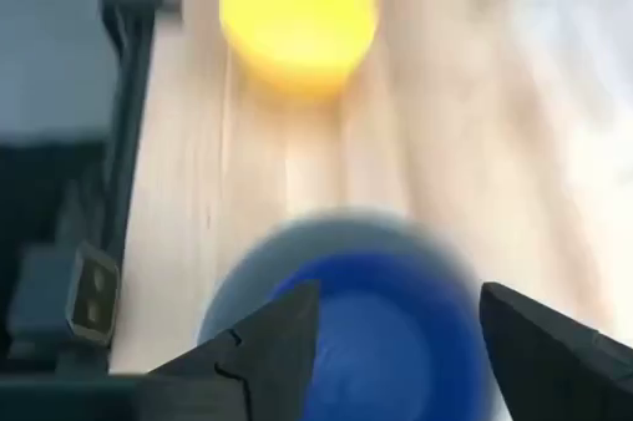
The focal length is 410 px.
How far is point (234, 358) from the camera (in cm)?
6.3
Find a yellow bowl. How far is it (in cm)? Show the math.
Pixel: (300, 39)
Edges: (232, 48), (368, 48)
Size in the image = 368 - 232 = 136 px
Actual size: about 10.6 cm
Depth = focal length * actual size / size in the image = 410 * 10.6 / 136 = 32.0 cm
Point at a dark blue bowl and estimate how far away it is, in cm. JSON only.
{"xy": [396, 394], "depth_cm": 23.1}
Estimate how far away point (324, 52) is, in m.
0.32
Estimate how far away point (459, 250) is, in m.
0.31
